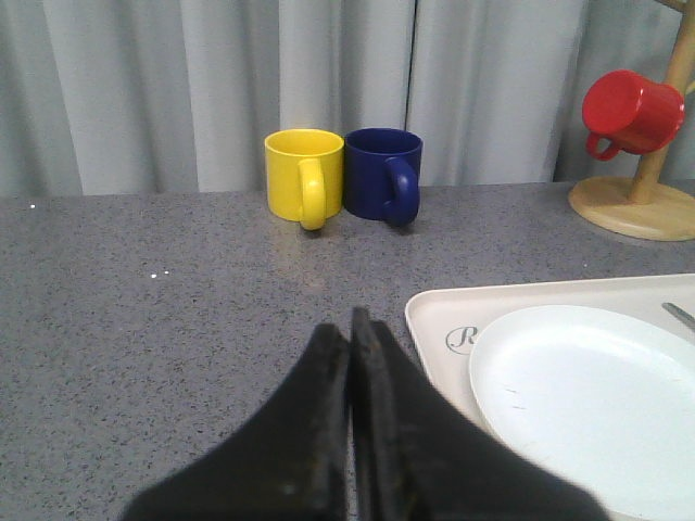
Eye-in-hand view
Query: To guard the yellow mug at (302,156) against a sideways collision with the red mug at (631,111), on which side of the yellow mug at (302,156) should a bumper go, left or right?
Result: right
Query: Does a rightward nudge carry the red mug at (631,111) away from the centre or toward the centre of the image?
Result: away from the centre
